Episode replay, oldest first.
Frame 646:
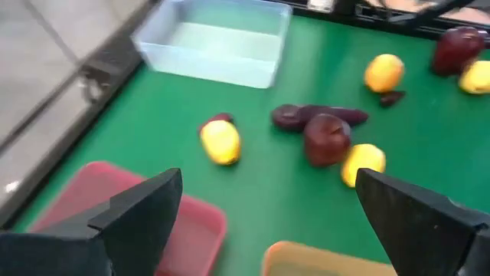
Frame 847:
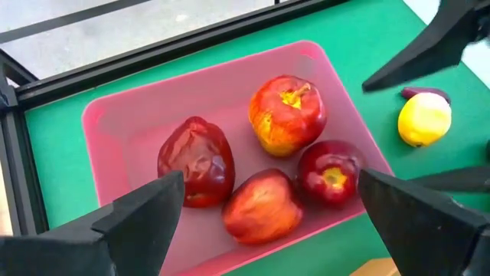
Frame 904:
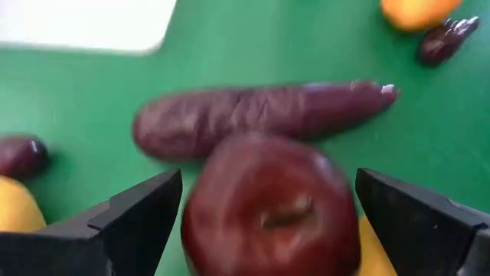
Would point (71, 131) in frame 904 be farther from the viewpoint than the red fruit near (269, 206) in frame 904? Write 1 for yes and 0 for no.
1
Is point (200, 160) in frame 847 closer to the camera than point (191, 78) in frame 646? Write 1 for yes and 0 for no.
1
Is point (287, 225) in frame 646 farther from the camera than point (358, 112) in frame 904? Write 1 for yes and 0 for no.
1
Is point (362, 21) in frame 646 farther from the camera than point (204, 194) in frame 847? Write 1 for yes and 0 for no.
1
